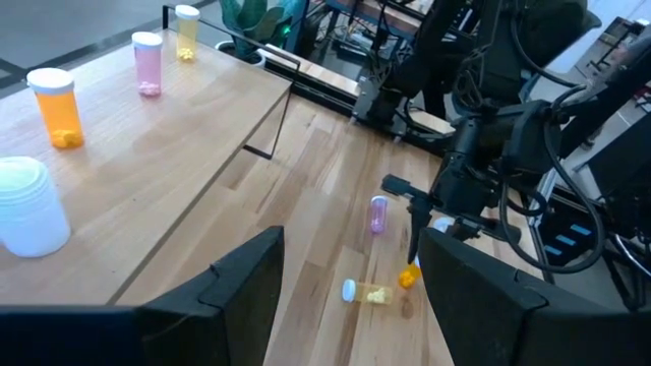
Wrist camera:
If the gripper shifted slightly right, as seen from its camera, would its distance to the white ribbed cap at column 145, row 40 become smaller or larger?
larger
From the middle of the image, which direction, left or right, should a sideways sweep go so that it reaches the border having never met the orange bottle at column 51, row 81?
right
